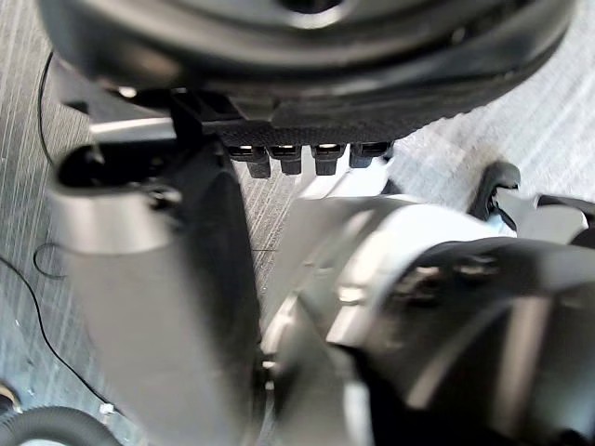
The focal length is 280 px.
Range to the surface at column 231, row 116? ~0.063 m
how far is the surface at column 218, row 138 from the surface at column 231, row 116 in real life ~0.006 m
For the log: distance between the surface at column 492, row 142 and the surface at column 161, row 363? ~0.692 m
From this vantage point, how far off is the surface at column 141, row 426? ~0.062 m
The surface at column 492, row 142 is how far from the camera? ~0.571 m
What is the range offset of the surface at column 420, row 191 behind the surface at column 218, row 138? ~0.550 m
